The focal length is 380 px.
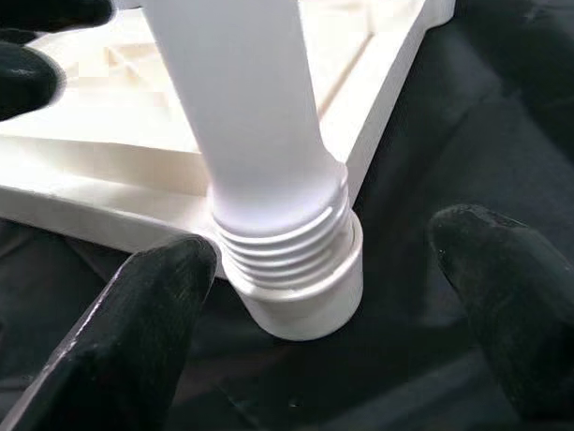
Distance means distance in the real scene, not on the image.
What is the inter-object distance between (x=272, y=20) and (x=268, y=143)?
0.93 inches

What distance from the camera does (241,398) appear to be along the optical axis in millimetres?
121

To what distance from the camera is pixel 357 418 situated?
110 mm

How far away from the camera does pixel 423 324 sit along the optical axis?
0.124m

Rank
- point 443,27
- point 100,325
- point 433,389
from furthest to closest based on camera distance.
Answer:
point 443,27 > point 433,389 > point 100,325

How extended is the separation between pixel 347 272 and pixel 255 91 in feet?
0.194

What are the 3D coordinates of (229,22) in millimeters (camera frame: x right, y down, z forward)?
(-10, -33, 65)

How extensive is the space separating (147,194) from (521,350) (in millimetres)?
143

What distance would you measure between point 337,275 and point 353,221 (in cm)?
1.7

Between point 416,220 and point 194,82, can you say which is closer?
point 194,82

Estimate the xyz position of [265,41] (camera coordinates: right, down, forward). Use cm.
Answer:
(-0.4, -3.1, 6.8)

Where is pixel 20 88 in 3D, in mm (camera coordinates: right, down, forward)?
(-79, -38, 112)

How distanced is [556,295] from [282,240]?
0.055m

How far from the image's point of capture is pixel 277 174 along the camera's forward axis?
0.086 m

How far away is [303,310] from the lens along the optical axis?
11.0 centimetres

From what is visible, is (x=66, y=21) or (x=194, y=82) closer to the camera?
(x=194, y=82)

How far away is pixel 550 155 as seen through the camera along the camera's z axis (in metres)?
0.169

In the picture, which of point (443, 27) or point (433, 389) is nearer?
point (433, 389)

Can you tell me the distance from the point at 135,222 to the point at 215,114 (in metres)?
0.088

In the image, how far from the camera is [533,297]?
0.210 ft

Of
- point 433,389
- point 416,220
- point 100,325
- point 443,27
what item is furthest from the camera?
point 443,27

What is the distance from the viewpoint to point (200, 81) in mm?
71

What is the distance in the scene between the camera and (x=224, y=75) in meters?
0.069
